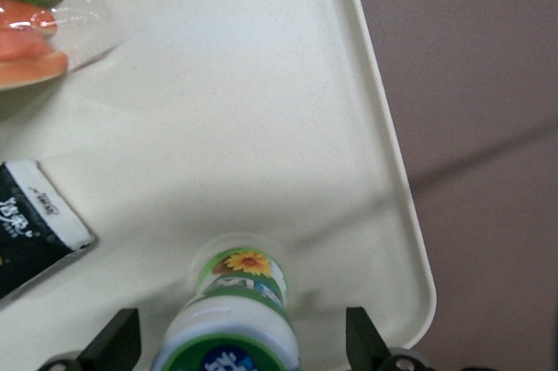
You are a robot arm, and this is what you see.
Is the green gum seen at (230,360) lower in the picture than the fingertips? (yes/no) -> Yes.
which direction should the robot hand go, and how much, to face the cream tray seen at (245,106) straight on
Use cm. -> 0.3 left, then 9.3 up
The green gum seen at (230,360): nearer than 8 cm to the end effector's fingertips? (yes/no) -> Yes.
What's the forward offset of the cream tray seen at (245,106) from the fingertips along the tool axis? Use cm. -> 4.4
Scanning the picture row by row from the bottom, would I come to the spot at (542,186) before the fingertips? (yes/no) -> No.
